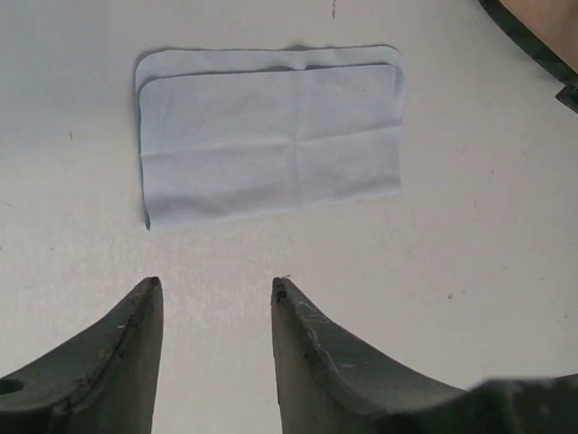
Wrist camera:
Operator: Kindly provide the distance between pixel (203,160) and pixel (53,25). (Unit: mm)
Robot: distance from pixel (203,160) to pixel (53,25) is roughly 79 mm
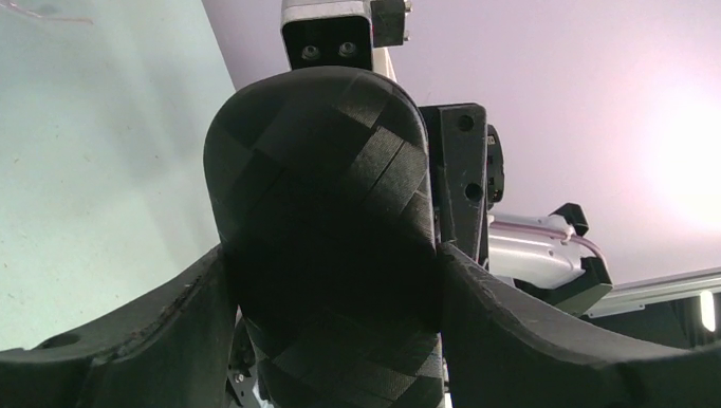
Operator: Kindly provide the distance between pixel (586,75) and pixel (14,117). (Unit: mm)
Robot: distance from pixel (586,75) to pixel (14,117) is roughly 758 mm
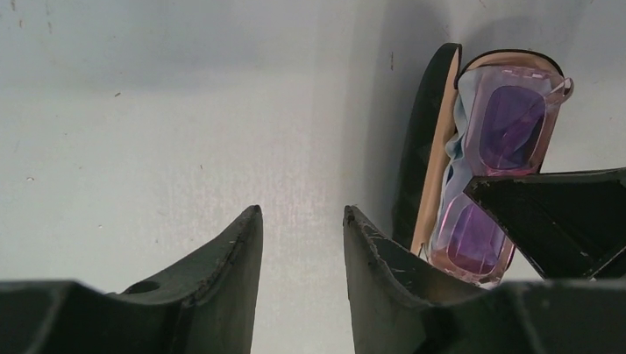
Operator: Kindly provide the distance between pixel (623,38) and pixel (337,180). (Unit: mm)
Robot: distance from pixel (623,38) to pixel (337,180) is roughly 241 mm
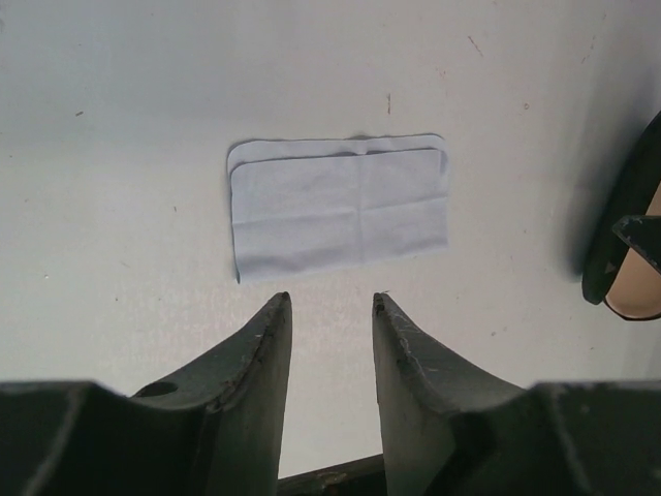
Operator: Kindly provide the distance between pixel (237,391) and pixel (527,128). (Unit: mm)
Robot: distance from pixel (237,391) to pixel (527,128) is roughly 285 mm
